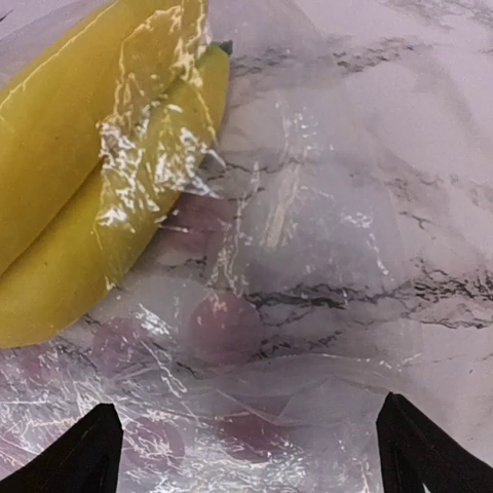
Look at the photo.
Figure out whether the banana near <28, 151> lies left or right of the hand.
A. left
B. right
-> A. left
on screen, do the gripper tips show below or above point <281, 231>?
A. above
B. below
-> B. below
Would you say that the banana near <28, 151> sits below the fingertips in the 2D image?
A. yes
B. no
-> B. no
